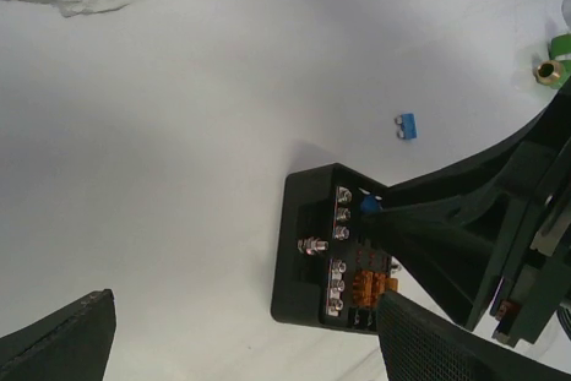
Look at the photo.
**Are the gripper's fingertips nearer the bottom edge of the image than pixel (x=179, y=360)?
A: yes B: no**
B

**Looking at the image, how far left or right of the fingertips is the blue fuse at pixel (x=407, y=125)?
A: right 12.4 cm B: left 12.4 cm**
A

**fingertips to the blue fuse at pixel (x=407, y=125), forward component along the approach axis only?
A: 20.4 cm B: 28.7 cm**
A

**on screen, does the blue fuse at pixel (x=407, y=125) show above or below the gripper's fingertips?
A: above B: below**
A

